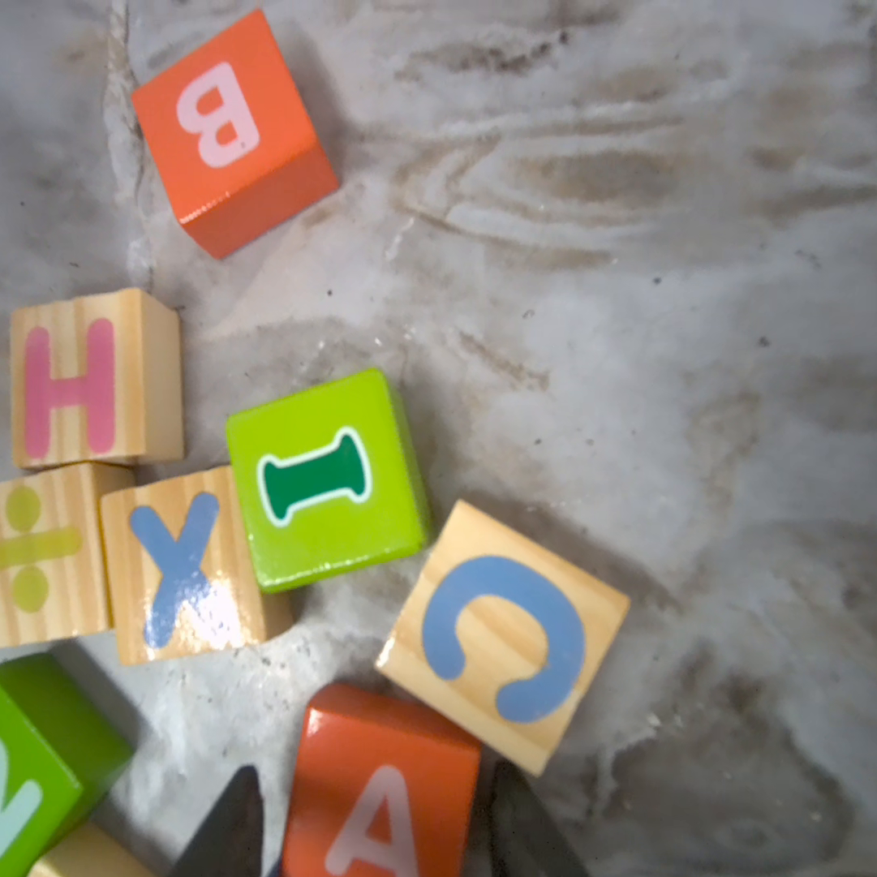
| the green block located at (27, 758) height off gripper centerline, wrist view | 0.1cm up |
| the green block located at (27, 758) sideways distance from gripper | 6.5cm left |
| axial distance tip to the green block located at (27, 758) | 0.5cm |
